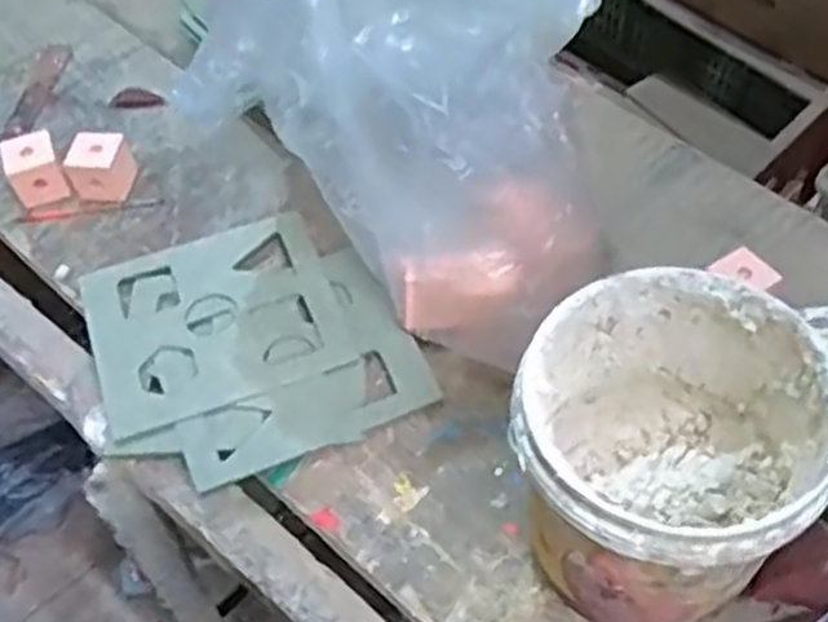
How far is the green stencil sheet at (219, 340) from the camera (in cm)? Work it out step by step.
Edge pixels: (95, 362), (330, 283)
True span ≈ 14.2 cm
Apparent span = √((330 − 95)² + (362 − 283)²) = 248 px
Focal length ≈ 930 px
Distance = focal length × true span ÷ apparent span = 930 × 14.2 ÷ 248 = 53.2 cm
